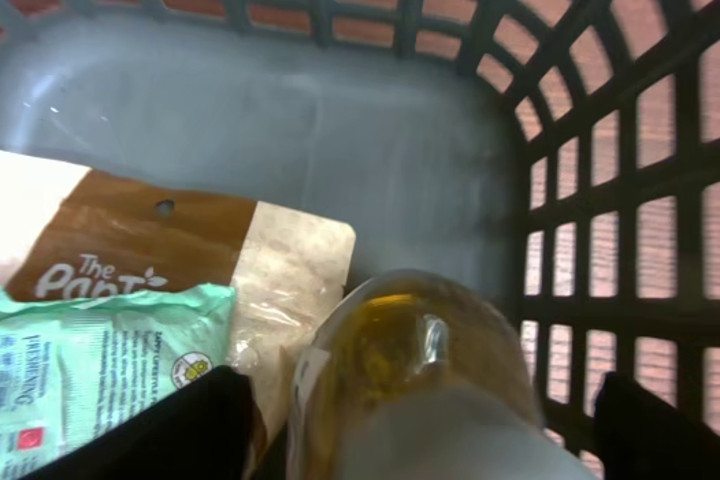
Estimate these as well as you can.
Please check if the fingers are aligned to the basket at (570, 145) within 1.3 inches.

No.

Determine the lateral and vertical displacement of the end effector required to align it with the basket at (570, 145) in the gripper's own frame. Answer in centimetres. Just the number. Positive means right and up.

(5.7, 3.0)

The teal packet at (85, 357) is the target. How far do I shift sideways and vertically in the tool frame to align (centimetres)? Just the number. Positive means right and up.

(-10.3, -2.3)

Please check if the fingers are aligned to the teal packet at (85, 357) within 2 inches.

No.

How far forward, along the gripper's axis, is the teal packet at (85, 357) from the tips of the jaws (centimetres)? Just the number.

3.6

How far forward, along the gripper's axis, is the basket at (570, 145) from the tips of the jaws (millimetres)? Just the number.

91

